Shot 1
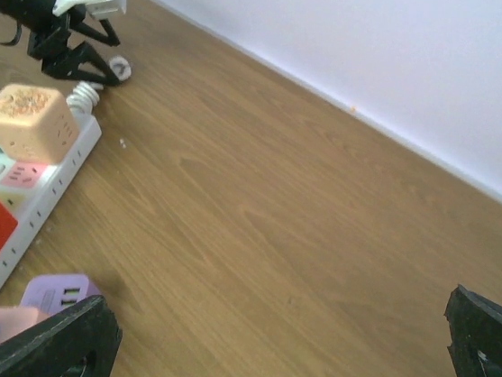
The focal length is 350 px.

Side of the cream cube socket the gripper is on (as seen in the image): right
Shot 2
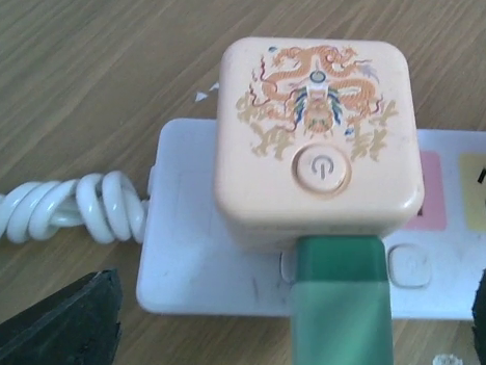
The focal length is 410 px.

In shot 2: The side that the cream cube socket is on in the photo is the right.
